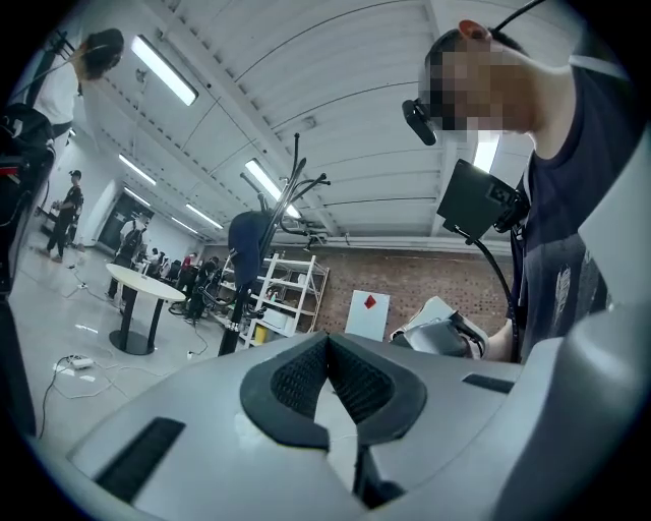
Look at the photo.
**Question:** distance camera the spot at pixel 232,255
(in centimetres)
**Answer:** It's about 41.1 centimetres away.

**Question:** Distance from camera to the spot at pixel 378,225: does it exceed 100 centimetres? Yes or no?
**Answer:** yes

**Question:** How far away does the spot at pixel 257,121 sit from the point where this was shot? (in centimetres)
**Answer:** Looks like 126.7 centimetres.

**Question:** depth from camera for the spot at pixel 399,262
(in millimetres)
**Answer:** Somewhere near 2551 millimetres.

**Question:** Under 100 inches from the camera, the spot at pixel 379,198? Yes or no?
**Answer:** yes

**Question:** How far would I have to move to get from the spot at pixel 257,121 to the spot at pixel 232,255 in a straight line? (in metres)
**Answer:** The distance is about 1.781 metres.

